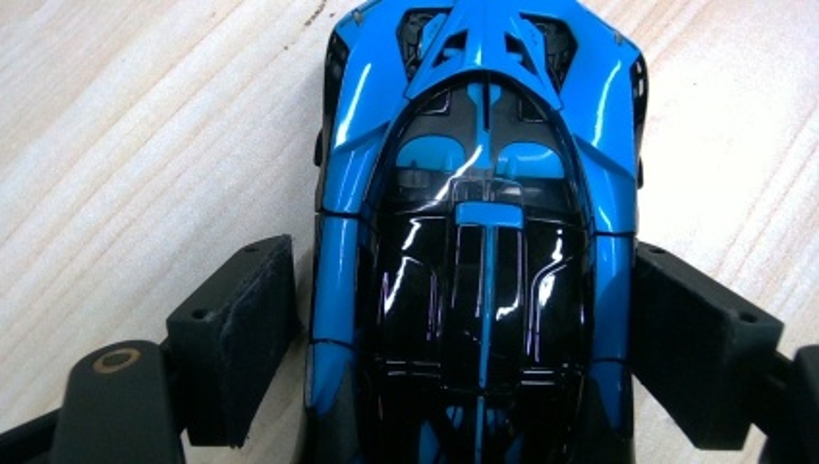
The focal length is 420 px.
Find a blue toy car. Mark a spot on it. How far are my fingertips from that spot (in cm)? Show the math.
Where the fingertips would meet: at (445, 260), depth: about 11.4 cm
Blue toy car: at (487, 91), depth: about 7.5 cm
Ahead = object depth - fingertip depth = 7.5 - 11.4 = -3.9 cm
Right of the fingertips: about 0.4 cm
Down from the fingertips: about -3.3 cm
Straight-line distance = sqrt(ahead^2 + right^2 + down^2) = sqrt((-3.9)^2 + 0.4^2 + (-3.3)^2) = 5.1 cm
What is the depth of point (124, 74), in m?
0.114
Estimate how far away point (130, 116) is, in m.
0.113
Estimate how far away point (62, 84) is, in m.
0.114
